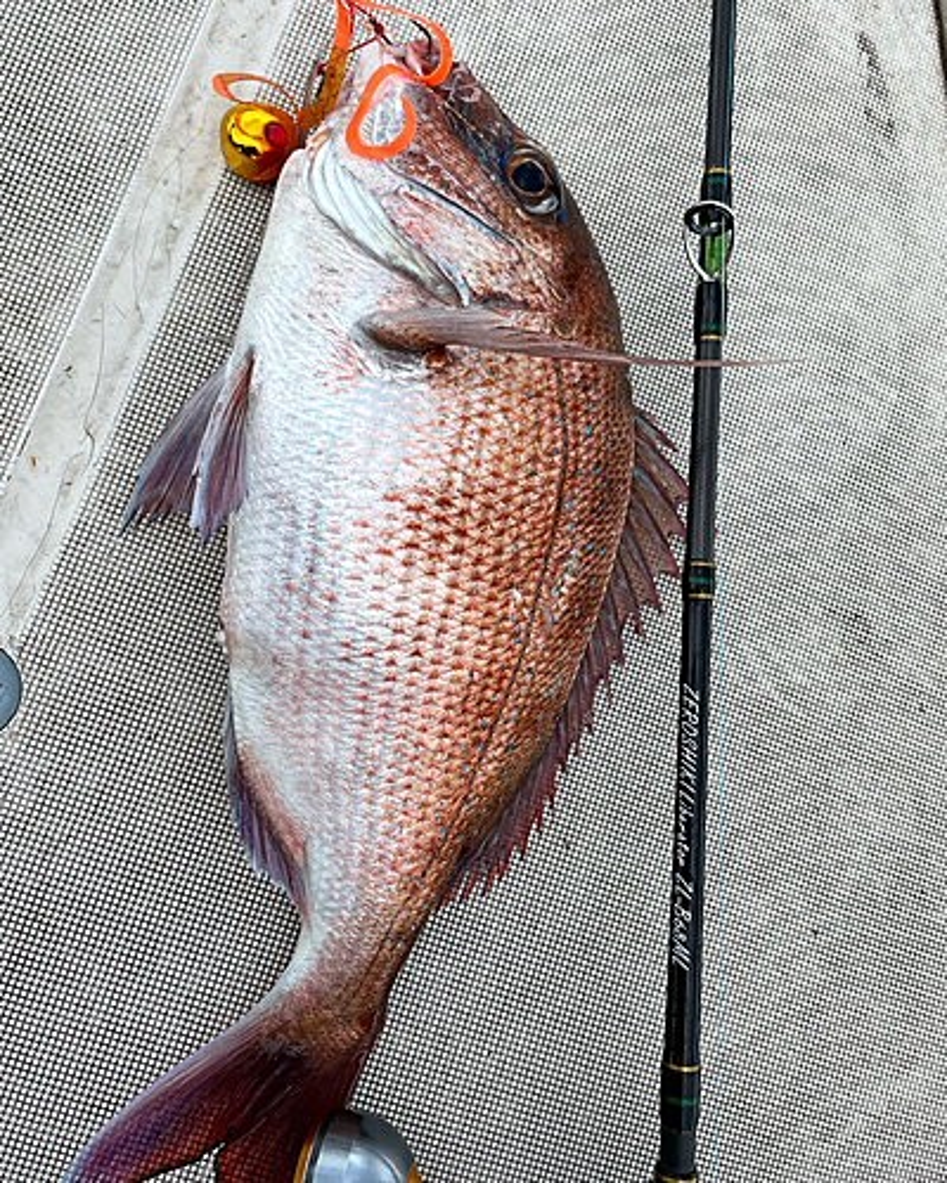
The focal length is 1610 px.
Do you know how wide the yellow jig head @ x=256, y=131 is? No need to be exact. -> I'd estimate 3 centimeters.
open gripper how much for the rod ring? No need to be exact. -> Roughly 2 centimeters.
How far would I have to move to get from the rod ring @ x=709, y=230 to the yellow jig head @ x=256, y=131 in a straight line? No need to be exact. -> Approximately 17 centimeters.
what depth is the rod ring at
No need to be exact. -> It's 58 centimeters away.
How long do you think the rod ring is? No need to be exact. -> Around 3 centimeters, longest side.
